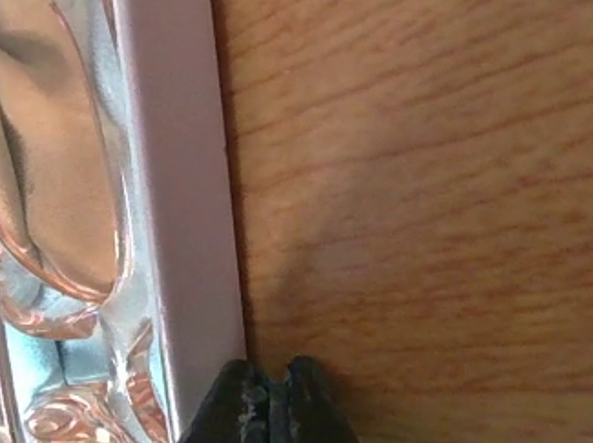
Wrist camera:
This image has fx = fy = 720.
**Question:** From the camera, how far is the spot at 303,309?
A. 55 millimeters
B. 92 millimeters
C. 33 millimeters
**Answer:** B

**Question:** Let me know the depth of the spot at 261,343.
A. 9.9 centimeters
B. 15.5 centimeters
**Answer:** A

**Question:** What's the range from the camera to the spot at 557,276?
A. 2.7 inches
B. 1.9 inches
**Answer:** A

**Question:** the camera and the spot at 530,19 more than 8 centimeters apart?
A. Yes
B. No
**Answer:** B

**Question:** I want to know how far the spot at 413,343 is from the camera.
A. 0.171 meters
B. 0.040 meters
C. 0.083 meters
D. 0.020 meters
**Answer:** C

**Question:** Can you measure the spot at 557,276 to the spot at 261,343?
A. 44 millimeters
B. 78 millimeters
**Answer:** A

